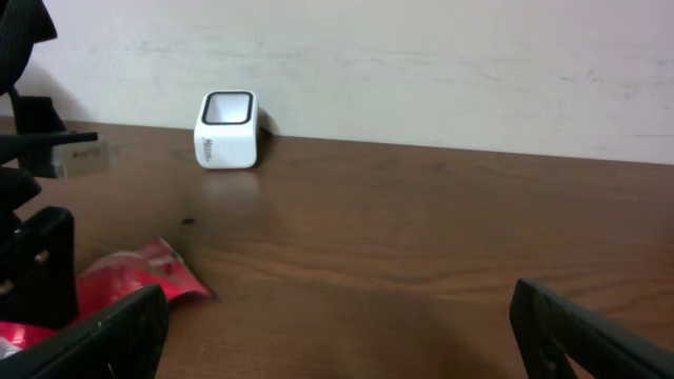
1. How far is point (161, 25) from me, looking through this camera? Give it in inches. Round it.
22 inches.
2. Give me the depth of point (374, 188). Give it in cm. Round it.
47 centimetres.
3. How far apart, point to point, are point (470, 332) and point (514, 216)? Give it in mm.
198 millimetres.
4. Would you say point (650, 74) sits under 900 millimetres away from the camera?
Yes.
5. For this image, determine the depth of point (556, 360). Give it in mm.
82 millimetres.
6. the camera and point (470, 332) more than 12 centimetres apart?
Yes.
